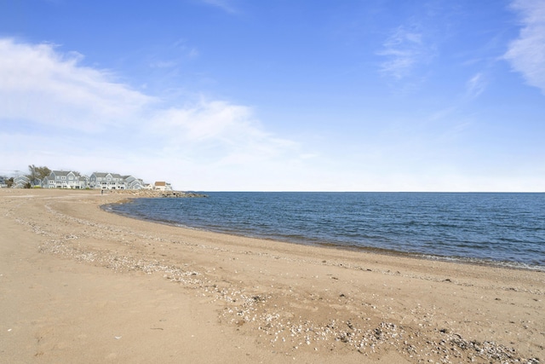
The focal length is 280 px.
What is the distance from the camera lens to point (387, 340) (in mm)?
6922

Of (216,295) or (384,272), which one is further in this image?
(384,272)

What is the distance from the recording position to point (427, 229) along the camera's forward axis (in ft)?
111

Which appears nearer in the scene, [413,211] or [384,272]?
[384,272]

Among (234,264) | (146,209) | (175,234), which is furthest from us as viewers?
(146,209)

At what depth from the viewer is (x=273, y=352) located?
6289mm

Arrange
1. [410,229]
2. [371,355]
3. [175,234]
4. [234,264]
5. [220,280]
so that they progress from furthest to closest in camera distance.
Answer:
[410,229]
[175,234]
[234,264]
[220,280]
[371,355]

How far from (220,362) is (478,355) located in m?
5.76

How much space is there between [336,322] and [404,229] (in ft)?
95.0

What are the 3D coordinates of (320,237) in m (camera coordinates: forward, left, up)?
(27.98, -4.73, -5.44)

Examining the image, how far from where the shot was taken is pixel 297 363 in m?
5.95

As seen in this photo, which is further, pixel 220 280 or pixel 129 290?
pixel 220 280

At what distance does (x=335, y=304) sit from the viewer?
29.7 ft

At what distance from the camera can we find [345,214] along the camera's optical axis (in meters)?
52.4

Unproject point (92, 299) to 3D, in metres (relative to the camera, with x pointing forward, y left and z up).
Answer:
(8.53, 5.39, -3.52)

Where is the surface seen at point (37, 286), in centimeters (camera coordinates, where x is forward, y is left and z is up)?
(944, 777, -344)

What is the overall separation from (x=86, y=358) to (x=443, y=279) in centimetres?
1457

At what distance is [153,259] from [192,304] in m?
6.46

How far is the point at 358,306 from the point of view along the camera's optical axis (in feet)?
29.5

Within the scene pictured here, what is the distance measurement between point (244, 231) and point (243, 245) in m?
10.1

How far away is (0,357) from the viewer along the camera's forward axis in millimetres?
5664

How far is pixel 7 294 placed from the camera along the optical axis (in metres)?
8.64

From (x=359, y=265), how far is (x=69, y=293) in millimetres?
13430
